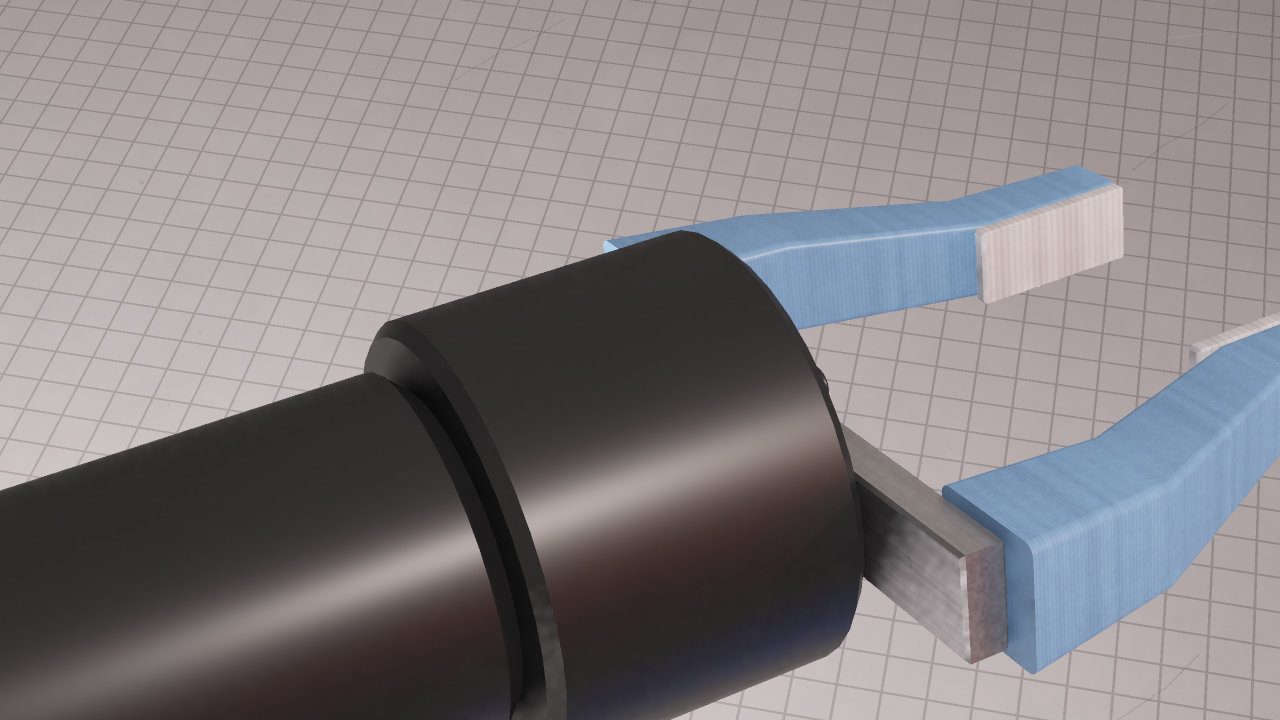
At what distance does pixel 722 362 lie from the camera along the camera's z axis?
253mm

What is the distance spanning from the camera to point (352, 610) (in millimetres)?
238

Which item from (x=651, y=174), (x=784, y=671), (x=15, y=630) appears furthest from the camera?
(x=651, y=174)

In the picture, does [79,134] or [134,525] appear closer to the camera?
[134,525]

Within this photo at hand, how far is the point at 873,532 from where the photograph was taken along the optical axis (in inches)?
10.13

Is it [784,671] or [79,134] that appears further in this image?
[79,134]

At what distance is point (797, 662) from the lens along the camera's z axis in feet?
0.883

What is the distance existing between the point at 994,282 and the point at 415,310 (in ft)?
1.736

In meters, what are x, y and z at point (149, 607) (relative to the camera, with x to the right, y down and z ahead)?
(-0.052, 0.026, 0.231)

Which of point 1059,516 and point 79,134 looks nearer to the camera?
point 1059,516

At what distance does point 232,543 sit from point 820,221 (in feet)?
0.395

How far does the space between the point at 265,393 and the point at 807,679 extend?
232 millimetres

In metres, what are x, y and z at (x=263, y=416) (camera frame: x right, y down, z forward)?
(-0.044, 0.007, 0.252)

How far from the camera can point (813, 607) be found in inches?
10.21

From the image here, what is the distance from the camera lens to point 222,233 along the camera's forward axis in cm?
86.2

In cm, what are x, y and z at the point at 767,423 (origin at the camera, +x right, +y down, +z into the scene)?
(1.5, 0.7, 25.2)

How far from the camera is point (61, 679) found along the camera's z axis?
226 millimetres

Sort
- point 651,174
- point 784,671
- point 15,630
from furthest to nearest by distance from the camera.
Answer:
point 651,174 → point 784,671 → point 15,630

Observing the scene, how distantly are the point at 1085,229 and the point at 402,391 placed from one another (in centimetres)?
12.0

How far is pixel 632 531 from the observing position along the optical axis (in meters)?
0.244

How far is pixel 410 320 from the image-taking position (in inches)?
10.24

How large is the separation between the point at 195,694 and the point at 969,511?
8.8 cm

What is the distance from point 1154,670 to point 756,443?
1.637 ft
